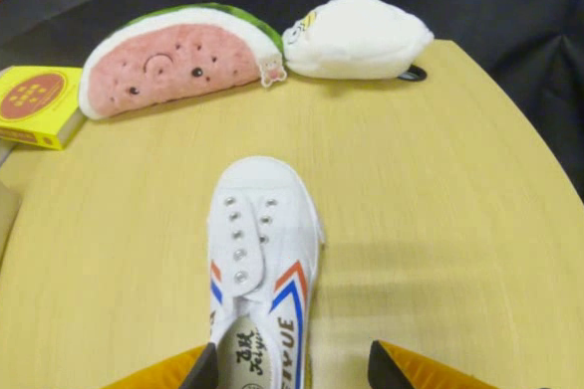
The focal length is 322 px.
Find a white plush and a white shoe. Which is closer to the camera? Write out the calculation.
White plush: at (356, 36), depth ≈ 31.7 cm
White shoe: at (259, 292), depth ≈ 17.3 cm
Comparison: 17.3 < 31.7
Closer: white shoe
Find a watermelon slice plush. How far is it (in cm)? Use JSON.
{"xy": [176, 59], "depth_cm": 33.4}
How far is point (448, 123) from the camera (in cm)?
34.0
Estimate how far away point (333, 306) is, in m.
0.211
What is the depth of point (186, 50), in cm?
33.1
